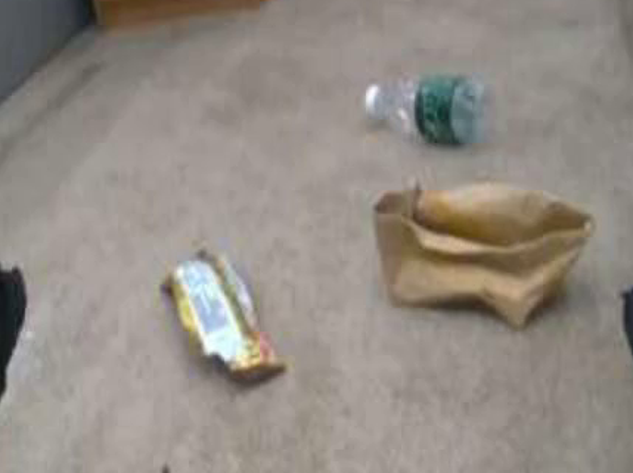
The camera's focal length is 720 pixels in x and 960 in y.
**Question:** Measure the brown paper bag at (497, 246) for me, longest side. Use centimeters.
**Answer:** 16.8 centimeters or so.

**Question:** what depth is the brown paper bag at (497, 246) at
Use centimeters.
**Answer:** I'd say 65.3 centimeters.

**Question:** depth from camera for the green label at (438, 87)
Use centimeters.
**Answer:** 87.9 centimeters or so.

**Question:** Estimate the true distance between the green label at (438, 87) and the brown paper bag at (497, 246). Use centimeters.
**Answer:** Around 27.6 centimeters.

